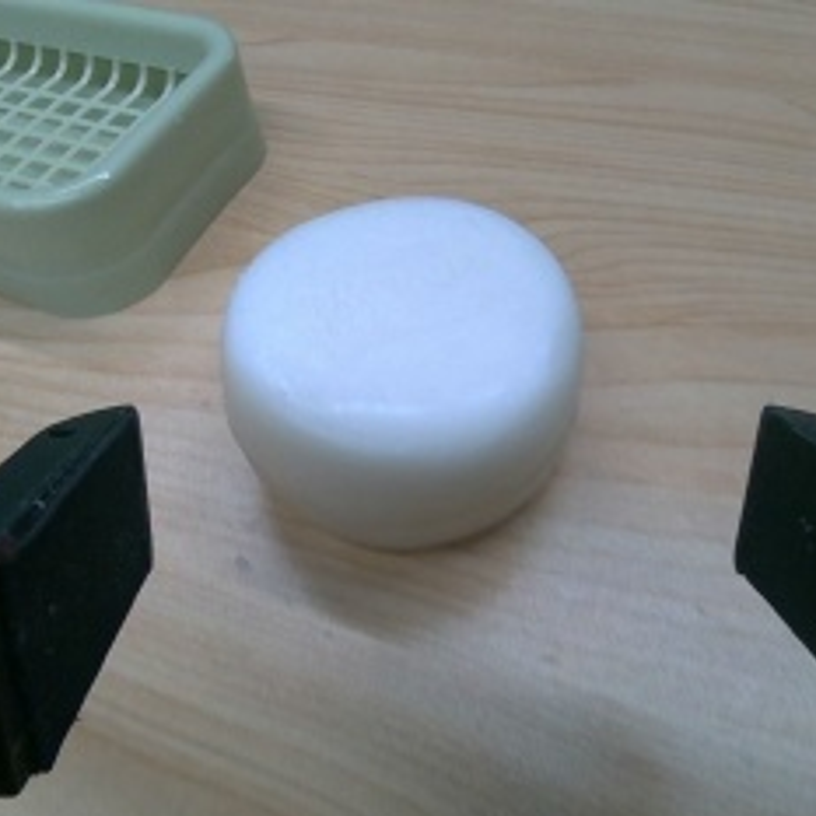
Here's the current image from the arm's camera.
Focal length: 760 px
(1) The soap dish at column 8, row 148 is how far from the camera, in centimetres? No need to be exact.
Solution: 20cm.
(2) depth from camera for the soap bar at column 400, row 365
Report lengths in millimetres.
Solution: 125mm.
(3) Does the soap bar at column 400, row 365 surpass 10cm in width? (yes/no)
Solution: No.
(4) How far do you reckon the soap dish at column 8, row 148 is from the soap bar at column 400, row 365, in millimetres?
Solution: 146mm.
